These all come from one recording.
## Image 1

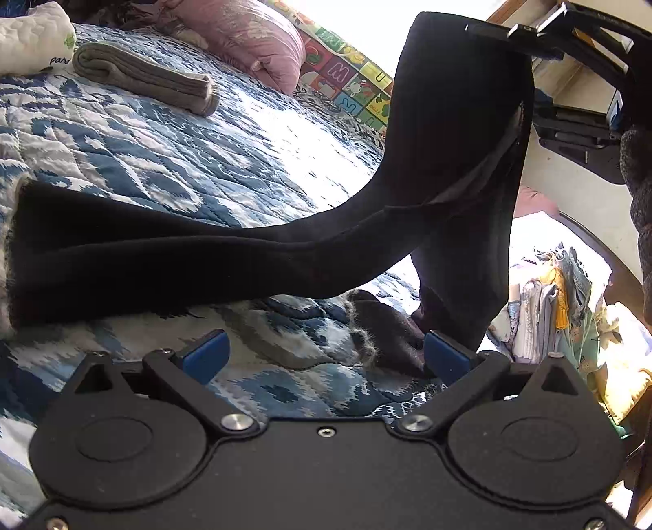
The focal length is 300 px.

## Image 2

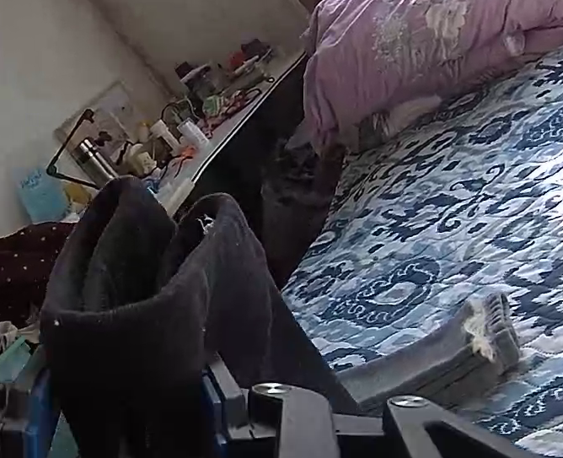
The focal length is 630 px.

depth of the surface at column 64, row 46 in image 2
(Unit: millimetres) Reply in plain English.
It's roughly 2146 millimetres from the lens.
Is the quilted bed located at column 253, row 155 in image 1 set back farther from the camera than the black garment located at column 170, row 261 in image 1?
Yes.
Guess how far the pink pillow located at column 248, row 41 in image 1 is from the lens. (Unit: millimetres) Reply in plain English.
That's 912 millimetres.
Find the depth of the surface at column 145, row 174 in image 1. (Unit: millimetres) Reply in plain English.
224 millimetres or so.
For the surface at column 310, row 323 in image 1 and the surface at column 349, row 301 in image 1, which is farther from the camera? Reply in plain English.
The surface at column 349, row 301 in image 1, I'd say.
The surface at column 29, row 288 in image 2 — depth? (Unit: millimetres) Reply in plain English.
About 1373 millimetres from the camera.
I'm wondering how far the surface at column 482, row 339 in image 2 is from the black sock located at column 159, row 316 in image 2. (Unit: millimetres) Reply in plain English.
Around 577 millimetres.
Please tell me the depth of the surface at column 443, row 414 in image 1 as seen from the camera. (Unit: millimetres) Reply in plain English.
Maybe 61 millimetres.
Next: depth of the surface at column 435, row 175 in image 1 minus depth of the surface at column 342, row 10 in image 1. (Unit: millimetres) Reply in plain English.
Something like -1113 millimetres.
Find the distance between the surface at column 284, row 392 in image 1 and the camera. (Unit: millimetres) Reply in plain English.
About 178 millimetres from the camera.
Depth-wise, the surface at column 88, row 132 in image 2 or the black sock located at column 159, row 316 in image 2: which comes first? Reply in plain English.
Closer: the black sock located at column 159, row 316 in image 2
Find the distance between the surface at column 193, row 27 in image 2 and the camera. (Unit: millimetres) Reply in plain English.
Roughly 2208 millimetres from the viewpoint.
